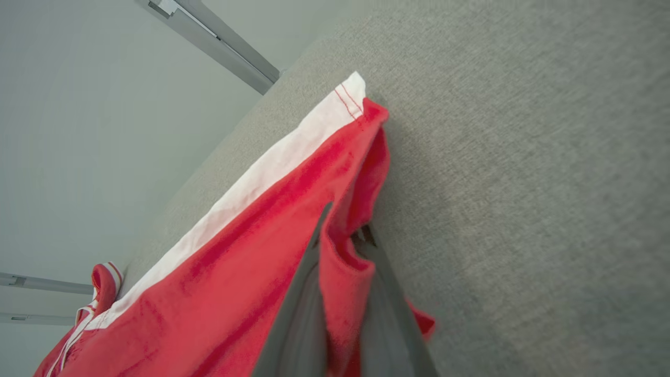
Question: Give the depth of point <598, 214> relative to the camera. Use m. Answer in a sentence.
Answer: The z-distance from the camera to point <598, 214> is 0.080 m.

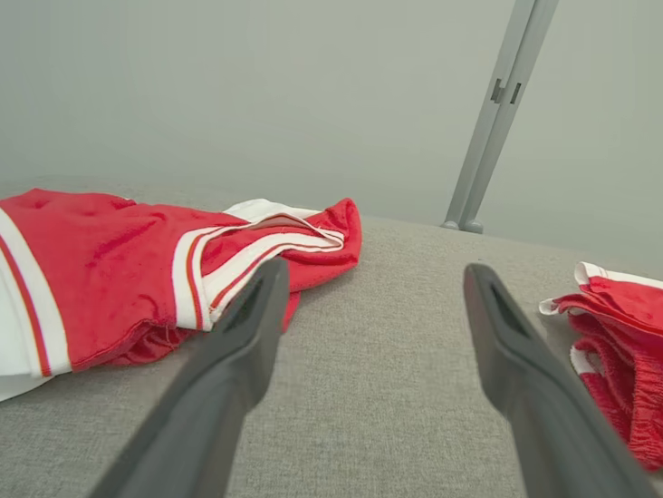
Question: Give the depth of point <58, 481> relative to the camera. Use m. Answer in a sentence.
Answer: The z-distance from the camera to point <58, 481> is 0.192 m.

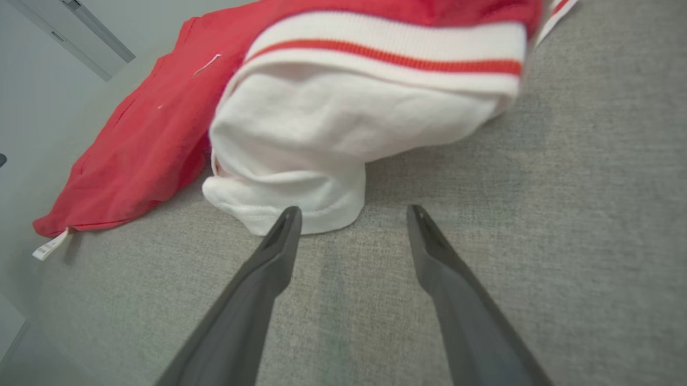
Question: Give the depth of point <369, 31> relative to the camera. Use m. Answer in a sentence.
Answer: The z-distance from the camera to point <369, 31> is 0.069 m.

